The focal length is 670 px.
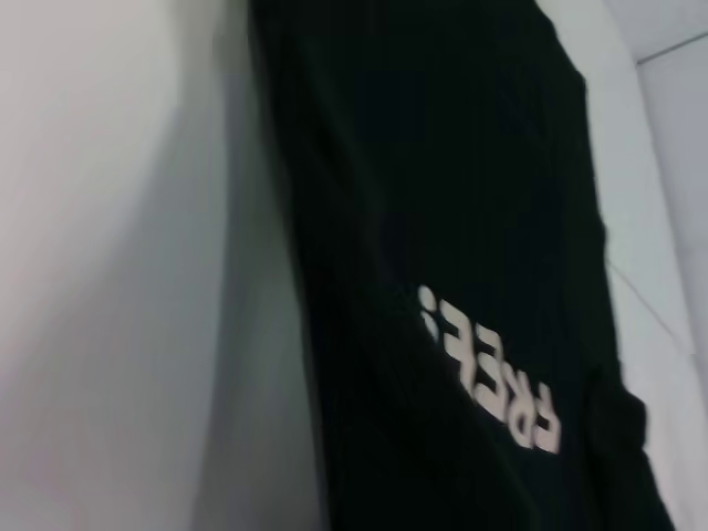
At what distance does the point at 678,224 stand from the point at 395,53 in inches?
32.78

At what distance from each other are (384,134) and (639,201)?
66.6 cm

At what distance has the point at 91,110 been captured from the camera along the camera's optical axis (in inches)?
8.48

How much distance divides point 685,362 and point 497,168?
0.536 meters

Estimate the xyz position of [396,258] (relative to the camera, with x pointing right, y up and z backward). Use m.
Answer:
(0.026, 0.006, -0.343)

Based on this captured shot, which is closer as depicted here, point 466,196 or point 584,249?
point 466,196

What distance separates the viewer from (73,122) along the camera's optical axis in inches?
8.21

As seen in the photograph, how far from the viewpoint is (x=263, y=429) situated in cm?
23.7

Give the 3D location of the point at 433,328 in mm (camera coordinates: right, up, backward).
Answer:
(46, -30, -352)

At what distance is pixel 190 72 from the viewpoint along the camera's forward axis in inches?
10.17

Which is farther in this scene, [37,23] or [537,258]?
[537,258]

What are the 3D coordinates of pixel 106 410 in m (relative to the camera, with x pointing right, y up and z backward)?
(-0.067, -0.039, -0.190)

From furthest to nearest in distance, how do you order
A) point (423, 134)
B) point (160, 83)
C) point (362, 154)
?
1. point (423, 134)
2. point (362, 154)
3. point (160, 83)

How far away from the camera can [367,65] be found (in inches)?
14.63

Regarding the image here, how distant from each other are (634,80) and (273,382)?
3.598 feet

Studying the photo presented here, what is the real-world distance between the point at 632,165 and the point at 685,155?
23.1 cm

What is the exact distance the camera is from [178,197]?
23.5 cm

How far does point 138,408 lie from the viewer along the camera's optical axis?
198 millimetres

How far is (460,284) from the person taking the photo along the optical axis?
0.397 meters

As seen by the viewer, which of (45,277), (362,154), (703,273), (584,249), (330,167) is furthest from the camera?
(703,273)

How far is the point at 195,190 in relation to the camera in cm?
24.3

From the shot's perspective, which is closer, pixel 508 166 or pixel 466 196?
pixel 466 196

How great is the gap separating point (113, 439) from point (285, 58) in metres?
0.173
